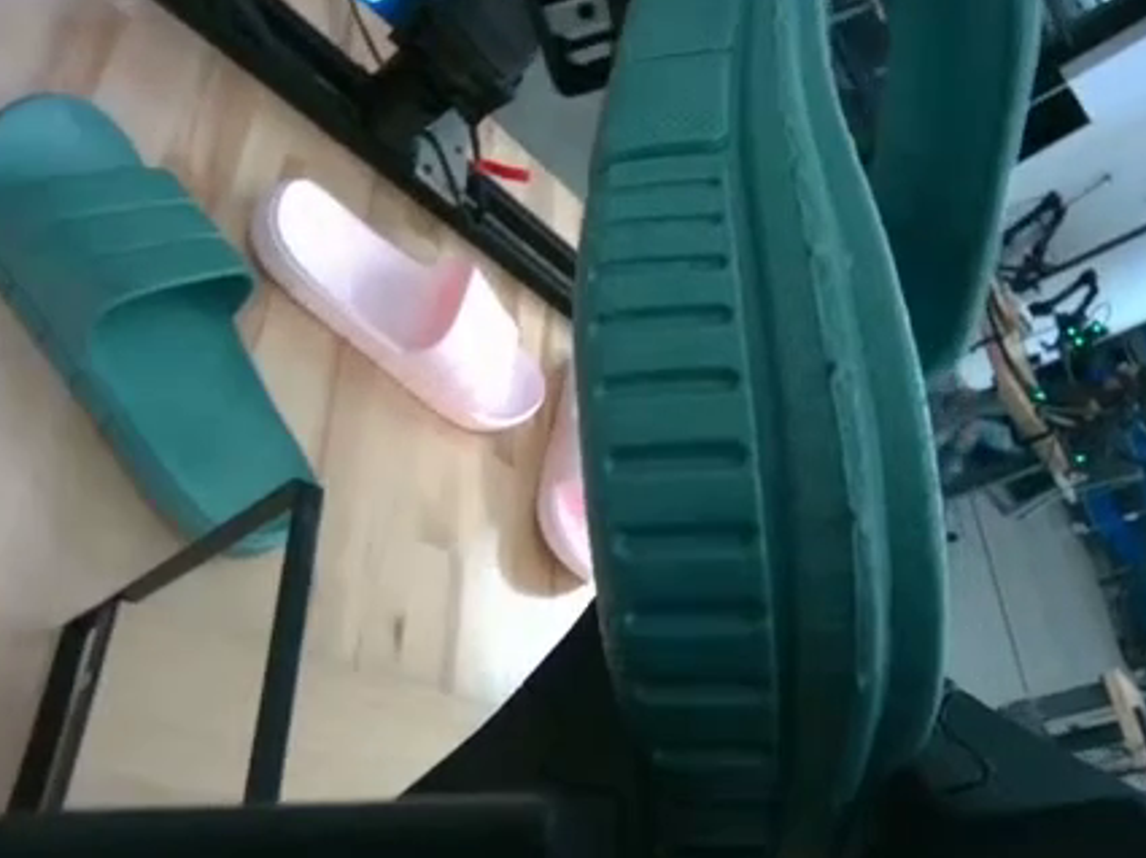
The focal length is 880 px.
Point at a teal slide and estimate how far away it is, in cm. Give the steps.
Location: (117, 268)
Edge pixels: (55, 366), (225, 243)
Apparent size = √((225 − 55)² + (366 − 243)²) = 210 px
Physical size ≈ 10.2 cm
Distance from the camera = focal length × physical size ÷ apparent size = 880 × 10.2 ÷ 210 = 42.7 cm
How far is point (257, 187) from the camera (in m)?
0.593
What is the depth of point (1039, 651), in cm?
494.7
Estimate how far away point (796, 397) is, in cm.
7.0
